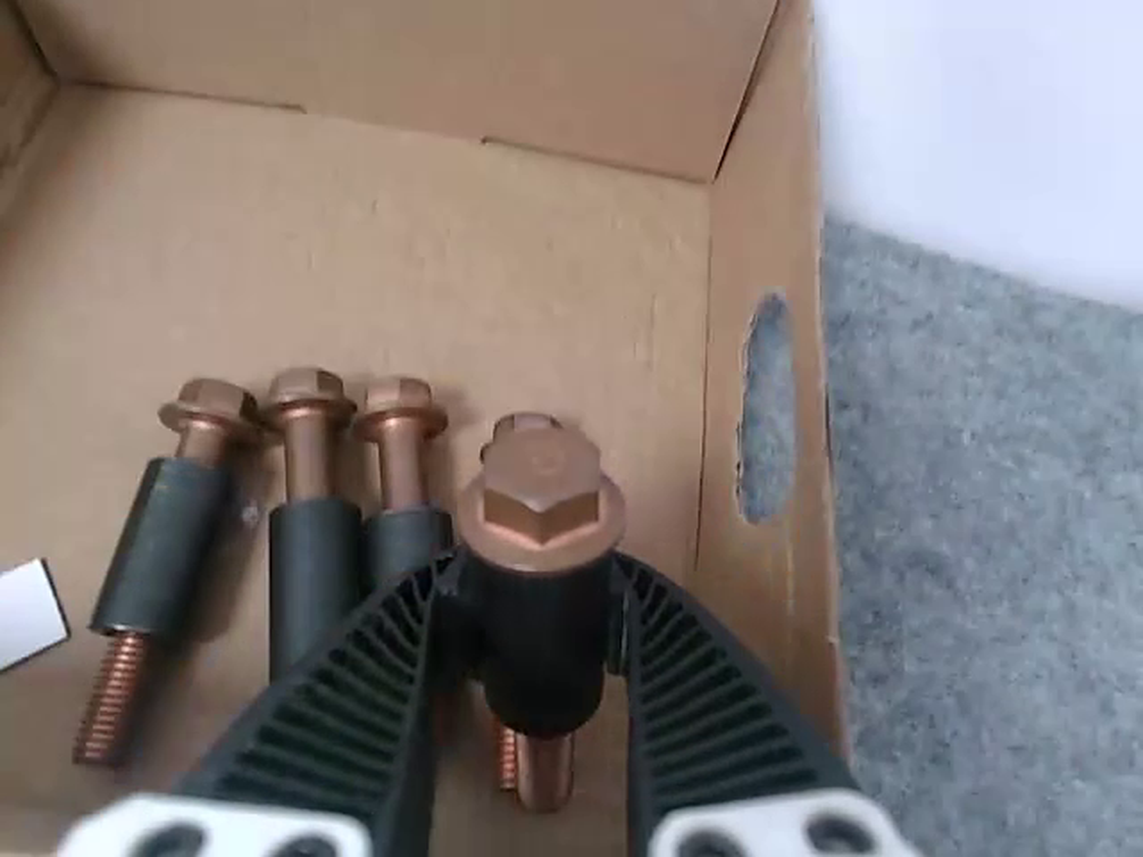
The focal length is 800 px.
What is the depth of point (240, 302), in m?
0.197
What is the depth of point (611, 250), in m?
0.219
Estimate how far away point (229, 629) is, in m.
0.164
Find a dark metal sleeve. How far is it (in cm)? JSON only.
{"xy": [181, 499], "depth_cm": 15.8}
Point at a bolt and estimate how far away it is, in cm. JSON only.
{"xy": [402, 418], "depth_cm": 17.2}
